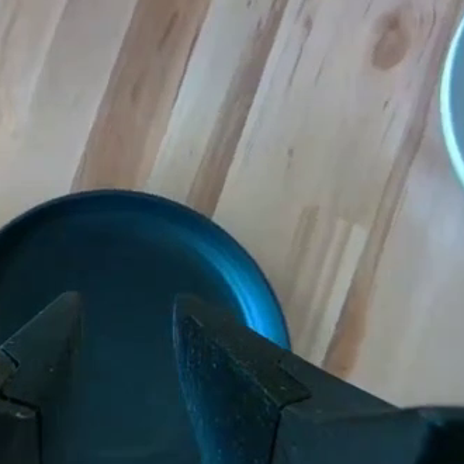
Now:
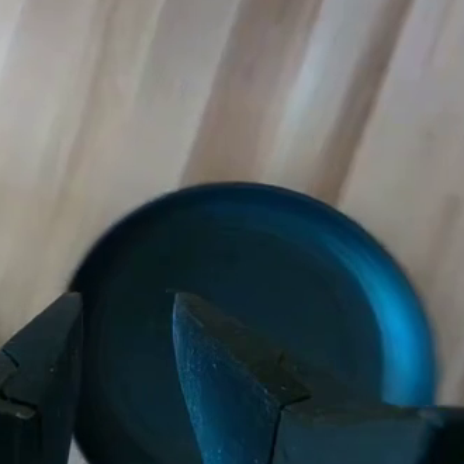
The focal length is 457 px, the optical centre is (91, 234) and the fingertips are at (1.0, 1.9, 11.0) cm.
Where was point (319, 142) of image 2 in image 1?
[198, 156]
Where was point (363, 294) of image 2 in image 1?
[233, 298]
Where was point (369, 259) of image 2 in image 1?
[238, 267]
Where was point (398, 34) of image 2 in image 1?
[265, 61]
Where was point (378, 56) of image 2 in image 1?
[248, 81]
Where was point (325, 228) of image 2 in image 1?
[199, 236]
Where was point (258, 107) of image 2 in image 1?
[143, 121]
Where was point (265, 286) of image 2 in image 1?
[147, 290]
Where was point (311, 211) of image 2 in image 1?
[185, 220]
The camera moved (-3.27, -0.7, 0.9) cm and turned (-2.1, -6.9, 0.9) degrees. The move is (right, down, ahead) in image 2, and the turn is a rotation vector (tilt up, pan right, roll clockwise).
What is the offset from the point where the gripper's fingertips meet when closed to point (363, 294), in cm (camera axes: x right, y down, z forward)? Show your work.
In image 1: (233, 298)
Lens distortion: small
With the camera's turn undone = (233, 298) rotated by (2.1, 6.9, -0.9) degrees = (296, 281)
Parallax in x = 296 - 363 = -67 px
Pixels from centre = 296 - 91 = 205 px
Depth = (focal length · move right - pixels from centre · move ahead) / parallax = (457 · (-3.27) - 205 · 0.9) / (-67) = (-1494.39 - 184.5) / (-67) = -1678.89 / (-67) = 25.1 cm
Right of the camera ≈ 15.1 cm
Down from the camera ≈ 3.3 cm
Offset = (right, down, depth) - fingertips = (15.1, 3.3, 25.1) - (1.0, 1.9, 11.0) = (14.1, 1.4, 14.1) cm
If I closed now, would that point be between the fingertips? no
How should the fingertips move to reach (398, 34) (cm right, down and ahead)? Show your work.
In image 1: (265, 61)
Lens distortion: small
With the camera's turn undone = (265, 61) rotated by (2.1, 6.9, -0.9) degrees = (332, 28)
Parallax in x = 332 - 398 = -66 px
Pixels from centre = 332 - 91 = 241 px
Depth = (focal length · move right - pixels from centre · move ahead) / parallax = (457 · (-3.27) - 241 · 0.9) / (-66) = (-1494.39 - 216.9) / (-66) = -1711.29 / (-66) = 25.9 cm
Right of the camera ≈ 17.7 cm
Down from the camera ≈ -11.5 cm
Offset = (right, down, depth) - fingertips = (17.7, -11.5, 25.9) - (1.0, 1.9, 11.0) = (16.7, -13.4, 14.9) cm
If I closed now, would that point be between the fingertips? no
